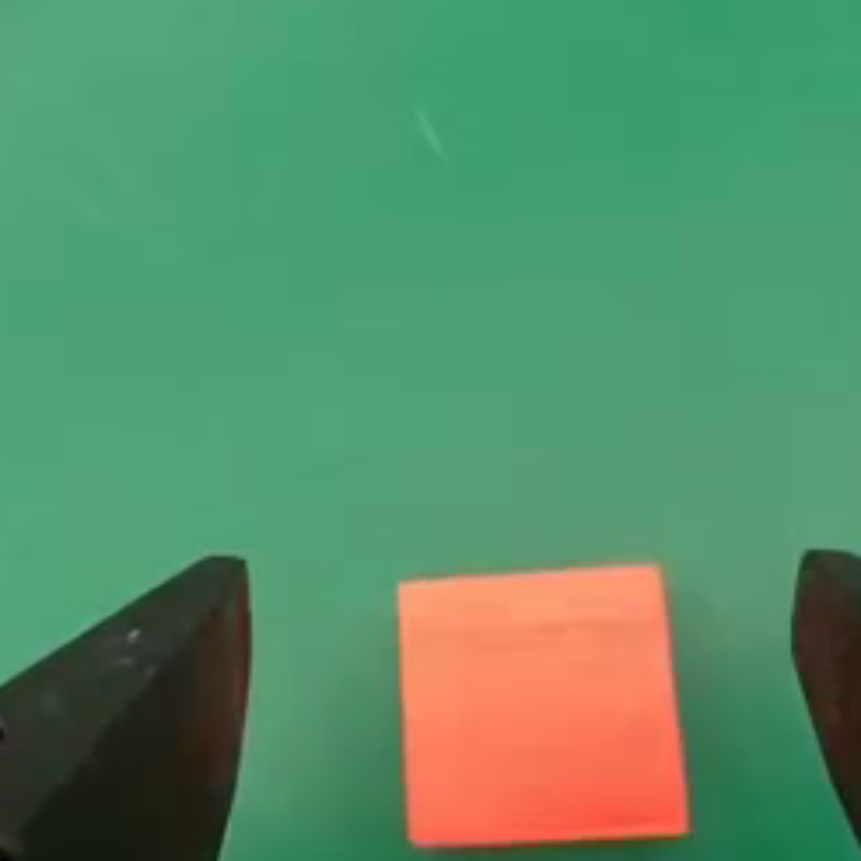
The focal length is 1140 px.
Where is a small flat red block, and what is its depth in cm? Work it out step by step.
Location: (544, 705)
Edges: (404, 715), (676, 700)
Span in the image = sqrt((676 - 404)^2 + (715 - 700)^2) = 272 px
True span ≈ 3.0 cm
Depth = focal length * true span / span in the image = 1140 * 3.0 / 272 = 12.6 cm
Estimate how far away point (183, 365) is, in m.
0.159
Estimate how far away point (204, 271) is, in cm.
16.3
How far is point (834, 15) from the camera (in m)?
0.161
